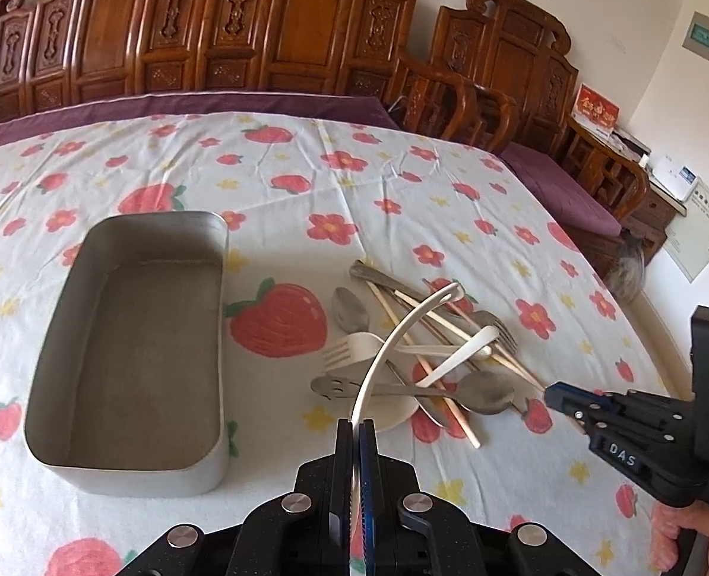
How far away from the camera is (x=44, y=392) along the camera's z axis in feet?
0.496

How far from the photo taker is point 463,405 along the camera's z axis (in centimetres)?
26.3

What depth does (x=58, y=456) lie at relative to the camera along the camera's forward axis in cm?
14.9

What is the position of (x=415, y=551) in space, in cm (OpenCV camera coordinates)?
(1.3, 5.4, 6.1)

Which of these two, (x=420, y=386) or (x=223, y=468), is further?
(x=420, y=386)

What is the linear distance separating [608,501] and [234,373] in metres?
0.338

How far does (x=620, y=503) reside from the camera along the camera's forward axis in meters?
0.224

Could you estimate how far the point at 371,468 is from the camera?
0.293 feet

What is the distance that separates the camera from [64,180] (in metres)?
0.372

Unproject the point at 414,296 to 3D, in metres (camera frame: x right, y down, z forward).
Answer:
(0.055, 0.007, 0.334)

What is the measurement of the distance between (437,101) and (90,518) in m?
1.038

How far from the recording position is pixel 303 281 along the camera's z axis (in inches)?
12.75

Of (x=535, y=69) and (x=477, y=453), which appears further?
(x=535, y=69)

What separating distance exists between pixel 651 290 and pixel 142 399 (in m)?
2.042

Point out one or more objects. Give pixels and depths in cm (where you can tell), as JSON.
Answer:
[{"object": "metal tray", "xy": [60, 316], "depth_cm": 18.6}, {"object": "strawberry-print cloth", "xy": [274, 174], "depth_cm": 45.2}, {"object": "cream plastic spoon", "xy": [380, 358]}]

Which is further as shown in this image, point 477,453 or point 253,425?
point 477,453

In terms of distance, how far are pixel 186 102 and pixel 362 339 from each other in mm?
1022

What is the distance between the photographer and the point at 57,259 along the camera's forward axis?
276 millimetres
